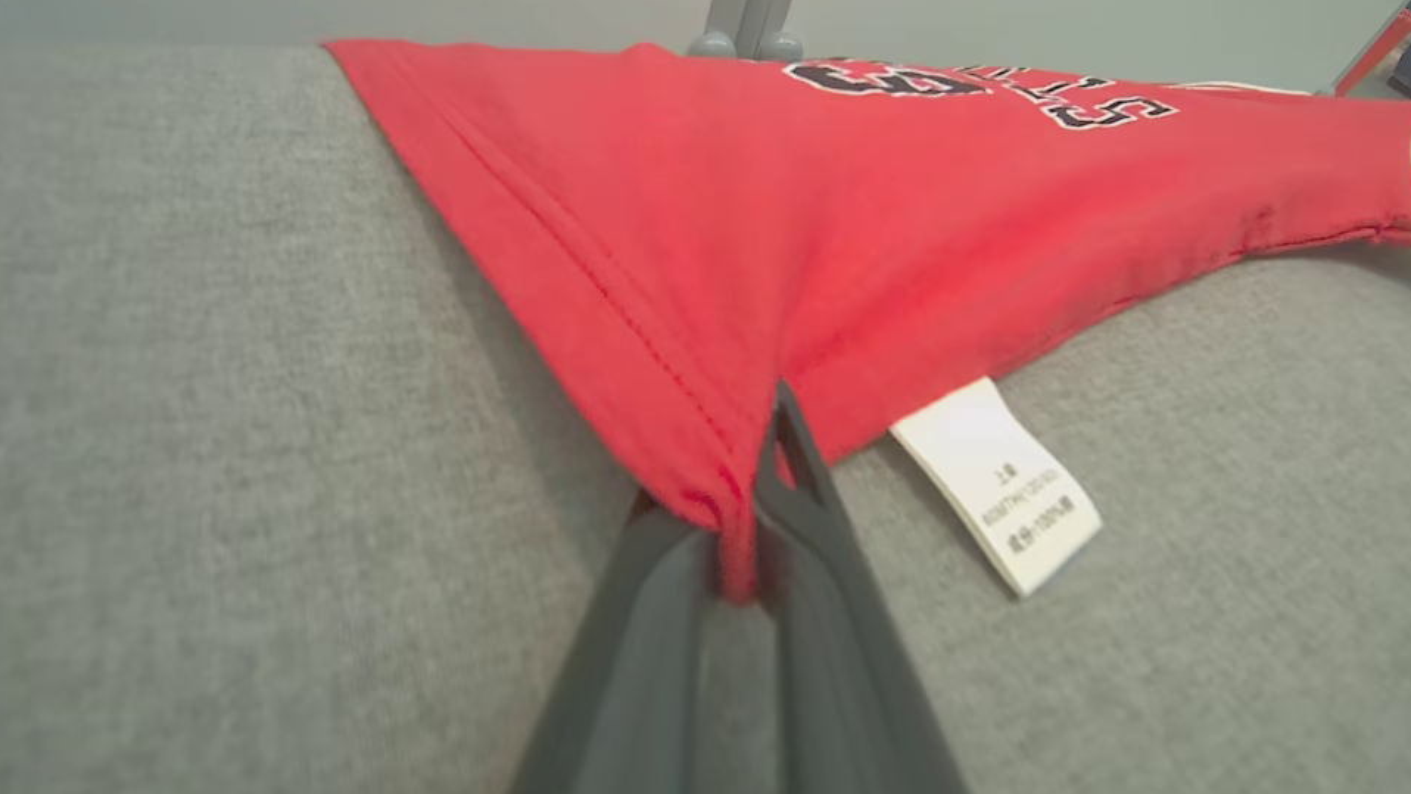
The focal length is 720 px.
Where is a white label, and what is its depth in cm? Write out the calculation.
Position in the image: (997, 486)
Opposite edges: (939, 399), (1064, 563)
Size in pixels = √((1064 - 939)² + (563 - 399)²) = 206 px
Real size ≈ 3.2 cm
Distance = focal length · real size / size in pixels = 720 · 3.2 / 206 = 11.2 cm
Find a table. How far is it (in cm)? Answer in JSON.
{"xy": [65, 445], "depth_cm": 8.6}
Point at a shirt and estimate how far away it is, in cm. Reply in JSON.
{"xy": [893, 195], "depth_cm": 15.4}
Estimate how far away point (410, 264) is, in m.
0.122
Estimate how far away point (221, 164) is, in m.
0.130
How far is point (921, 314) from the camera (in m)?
0.135
